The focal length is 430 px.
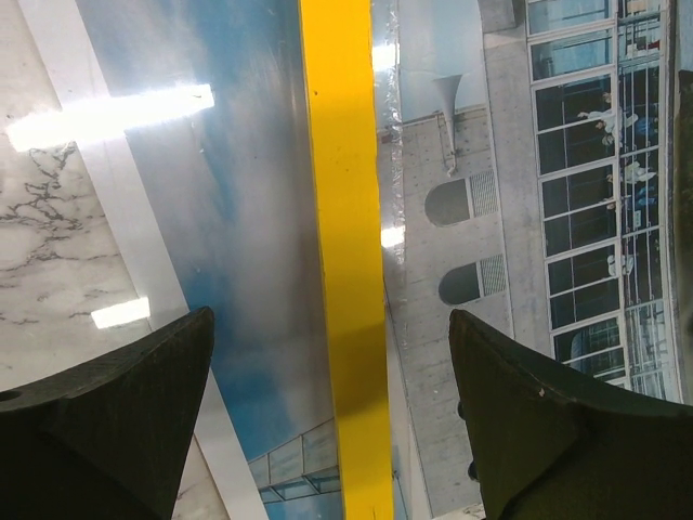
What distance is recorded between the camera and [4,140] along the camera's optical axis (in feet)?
0.43

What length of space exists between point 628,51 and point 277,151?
0.479 ft

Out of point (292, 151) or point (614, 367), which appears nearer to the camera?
point (292, 151)

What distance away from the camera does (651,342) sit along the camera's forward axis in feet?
0.70

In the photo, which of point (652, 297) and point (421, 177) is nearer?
point (421, 177)

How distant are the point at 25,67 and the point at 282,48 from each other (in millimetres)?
78

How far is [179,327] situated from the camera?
12.2cm

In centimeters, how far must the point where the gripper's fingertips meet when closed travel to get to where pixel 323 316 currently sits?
2.3

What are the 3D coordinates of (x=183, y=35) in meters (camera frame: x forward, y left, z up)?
(0.135, 0.053, 0.074)

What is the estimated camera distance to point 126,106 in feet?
0.45

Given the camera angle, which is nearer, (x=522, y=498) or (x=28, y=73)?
(x=522, y=498)

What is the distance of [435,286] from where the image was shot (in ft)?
0.58

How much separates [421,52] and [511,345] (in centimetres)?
10.6

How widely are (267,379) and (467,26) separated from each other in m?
0.15

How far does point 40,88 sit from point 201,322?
88 millimetres

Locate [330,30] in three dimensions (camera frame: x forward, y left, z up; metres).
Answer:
(0.124, 0.006, 0.069)

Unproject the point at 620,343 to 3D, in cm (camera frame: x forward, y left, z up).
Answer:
(20.8, -13.4, -3.9)

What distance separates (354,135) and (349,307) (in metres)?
0.06

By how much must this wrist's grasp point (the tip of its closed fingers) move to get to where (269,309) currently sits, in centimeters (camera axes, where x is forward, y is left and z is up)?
(1.6, 2.5, 0.2)

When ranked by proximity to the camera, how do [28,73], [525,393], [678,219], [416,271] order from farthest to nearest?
[678,219]
[416,271]
[28,73]
[525,393]

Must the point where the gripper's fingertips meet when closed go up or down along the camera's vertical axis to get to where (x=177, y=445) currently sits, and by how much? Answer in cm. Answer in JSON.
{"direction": "down", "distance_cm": 3.1}

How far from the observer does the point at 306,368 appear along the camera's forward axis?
0.18m

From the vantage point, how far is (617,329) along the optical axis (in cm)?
20.5

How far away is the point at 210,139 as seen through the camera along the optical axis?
145 millimetres

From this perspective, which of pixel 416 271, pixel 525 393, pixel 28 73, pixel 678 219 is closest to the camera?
pixel 525 393

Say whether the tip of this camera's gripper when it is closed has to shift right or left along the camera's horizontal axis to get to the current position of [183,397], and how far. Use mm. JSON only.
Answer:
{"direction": "left", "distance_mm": 41}

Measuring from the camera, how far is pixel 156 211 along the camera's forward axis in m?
0.15
